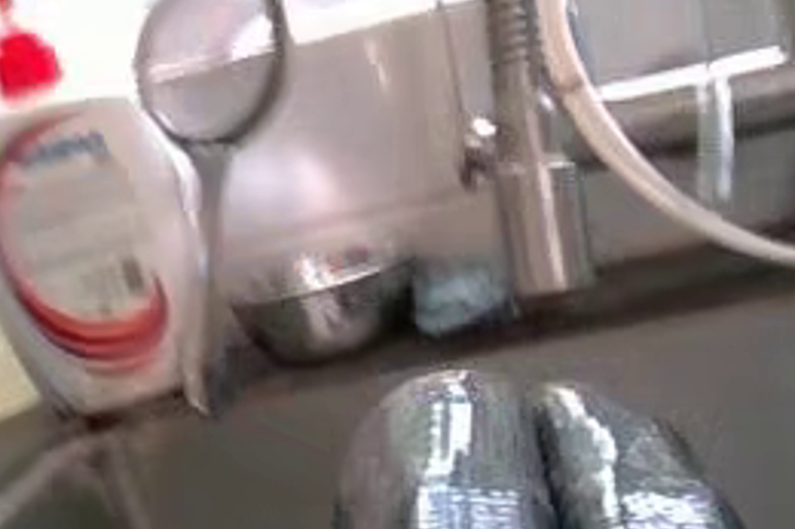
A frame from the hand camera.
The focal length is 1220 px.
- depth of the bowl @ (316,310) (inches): 20.4
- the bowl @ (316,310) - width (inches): 3.0
